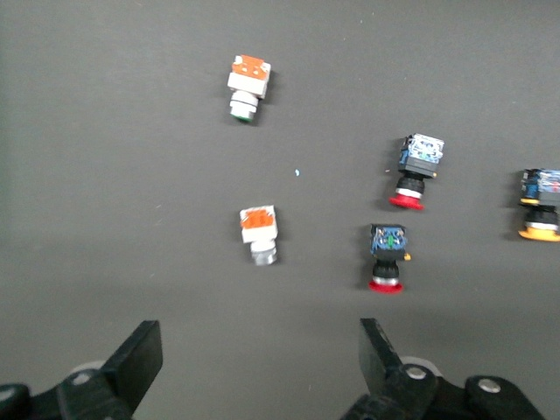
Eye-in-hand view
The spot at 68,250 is 0 millimetres above the table.
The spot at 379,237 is 27 millimetres above the table.
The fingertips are 242 millimetres off the table.
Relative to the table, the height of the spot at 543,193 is 29 millimetres.
